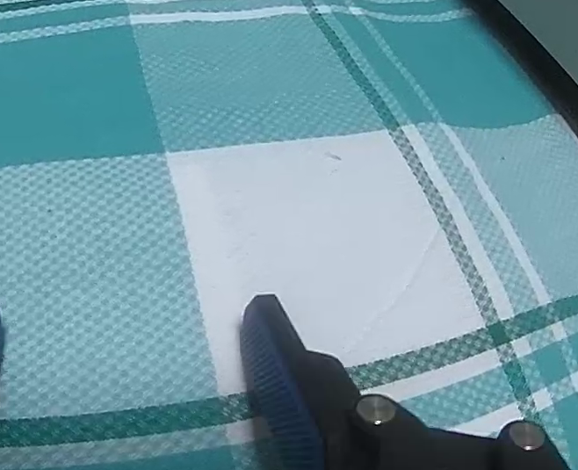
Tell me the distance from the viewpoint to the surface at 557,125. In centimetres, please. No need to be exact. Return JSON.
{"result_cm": 21}
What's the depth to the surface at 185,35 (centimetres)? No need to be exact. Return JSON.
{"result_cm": 19}
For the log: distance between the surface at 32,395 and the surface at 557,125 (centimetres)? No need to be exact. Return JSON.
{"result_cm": 22}
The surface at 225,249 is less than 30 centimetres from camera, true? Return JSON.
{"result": true}
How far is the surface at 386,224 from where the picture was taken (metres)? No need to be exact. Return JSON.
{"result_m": 0.16}
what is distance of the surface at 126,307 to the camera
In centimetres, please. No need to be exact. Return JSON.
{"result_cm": 13}
